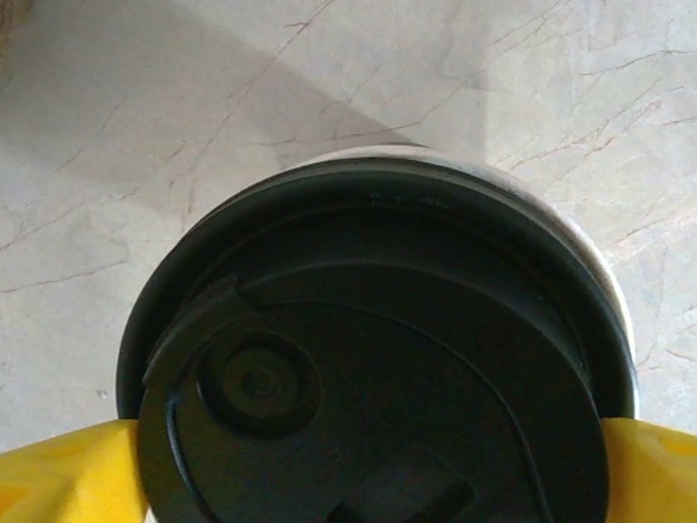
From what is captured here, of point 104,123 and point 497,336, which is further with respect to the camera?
point 104,123

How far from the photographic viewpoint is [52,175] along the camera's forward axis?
0.216 metres

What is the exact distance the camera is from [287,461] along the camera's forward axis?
0.291 feet

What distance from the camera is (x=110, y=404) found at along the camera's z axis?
24.7 centimetres

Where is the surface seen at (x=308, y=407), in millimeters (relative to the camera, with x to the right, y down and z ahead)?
(-6, 22, 87)

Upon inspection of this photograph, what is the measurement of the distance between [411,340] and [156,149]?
160 mm

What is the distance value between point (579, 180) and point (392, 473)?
0.484ft

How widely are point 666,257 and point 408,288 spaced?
167 mm

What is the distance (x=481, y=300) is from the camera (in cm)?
7.6

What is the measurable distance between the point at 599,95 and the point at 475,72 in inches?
1.70

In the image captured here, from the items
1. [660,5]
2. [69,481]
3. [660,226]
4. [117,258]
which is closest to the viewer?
[69,481]

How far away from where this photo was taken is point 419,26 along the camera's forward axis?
186 mm

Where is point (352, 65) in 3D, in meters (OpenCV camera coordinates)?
(0.001, -0.068, 0.192)

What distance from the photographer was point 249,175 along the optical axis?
8.21 inches

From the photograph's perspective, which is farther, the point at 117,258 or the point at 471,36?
the point at 117,258

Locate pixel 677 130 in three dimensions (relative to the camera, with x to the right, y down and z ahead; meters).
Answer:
(0.114, -0.045, 0.189)

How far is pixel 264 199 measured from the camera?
0.289 ft

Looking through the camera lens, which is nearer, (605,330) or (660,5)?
(605,330)

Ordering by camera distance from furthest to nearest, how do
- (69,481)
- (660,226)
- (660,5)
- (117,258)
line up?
(117,258) > (660,226) > (660,5) > (69,481)

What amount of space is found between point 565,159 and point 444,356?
141mm

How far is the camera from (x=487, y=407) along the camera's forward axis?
0.081 m

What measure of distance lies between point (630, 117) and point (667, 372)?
0.101m

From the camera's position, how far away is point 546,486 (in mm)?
83
